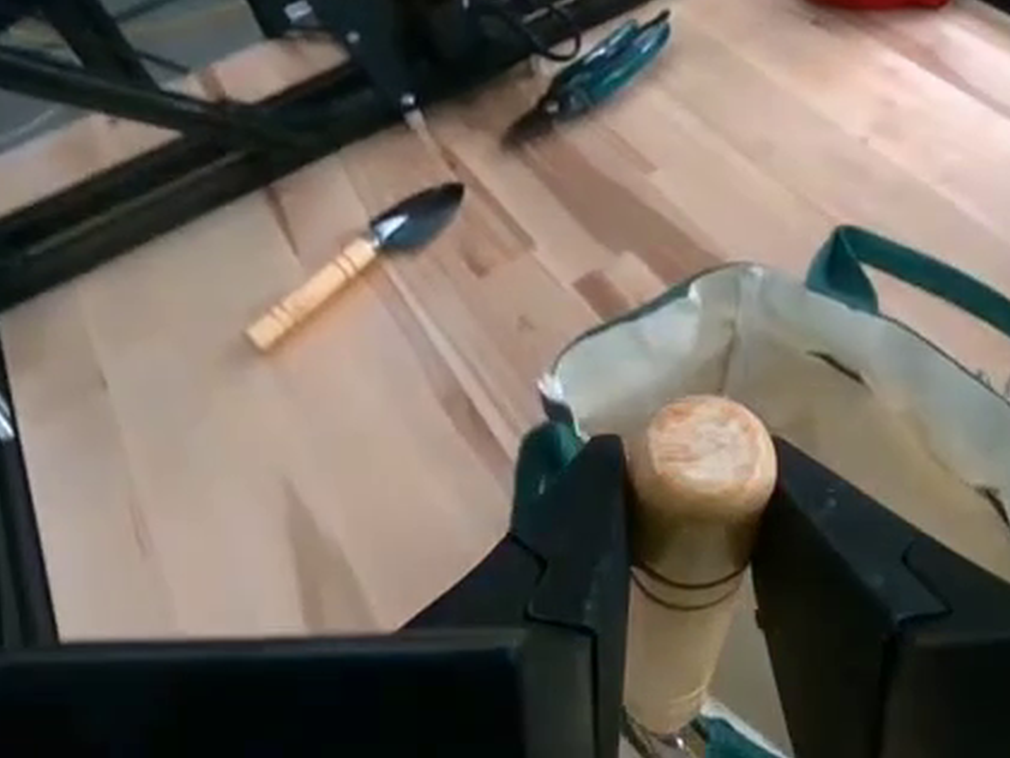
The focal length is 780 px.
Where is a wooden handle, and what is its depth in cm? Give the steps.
Location: (303, 303)
Endpoints: (255, 341), (372, 242)
Span in the image = sqrt((372 - 255)^2 + (341 - 242)^2) = 153 px
Actual span ≈ 9.4 cm
Depth = focal length * actual span / span in the image = 780 * 9.4 / 153 = 47.9 cm
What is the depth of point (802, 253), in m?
0.48
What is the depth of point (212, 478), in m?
0.42
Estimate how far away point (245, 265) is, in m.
0.52
